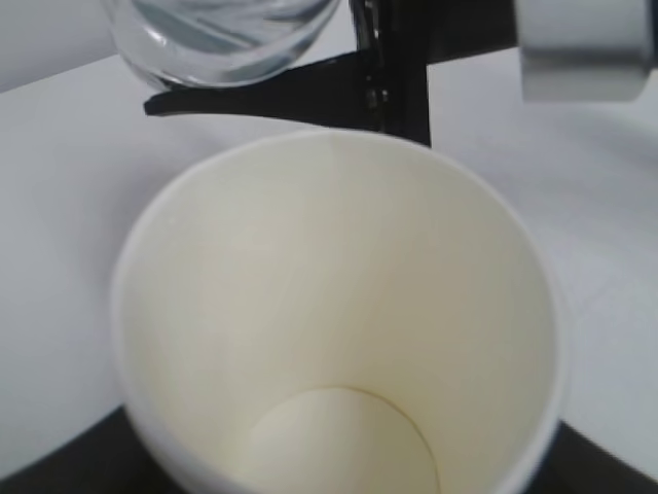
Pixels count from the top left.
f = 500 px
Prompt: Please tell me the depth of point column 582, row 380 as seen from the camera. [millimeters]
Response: Maybe 233mm.

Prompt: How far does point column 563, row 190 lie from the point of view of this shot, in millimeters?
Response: 329mm or so.

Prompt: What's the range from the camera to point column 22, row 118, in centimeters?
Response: Roughly 34.3cm from the viewpoint.

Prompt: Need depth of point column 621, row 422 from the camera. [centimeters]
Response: Around 22.0cm.

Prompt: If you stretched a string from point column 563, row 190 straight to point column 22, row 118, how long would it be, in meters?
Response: Roughly 0.362m in a straight line.

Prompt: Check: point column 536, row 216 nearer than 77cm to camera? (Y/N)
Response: Y

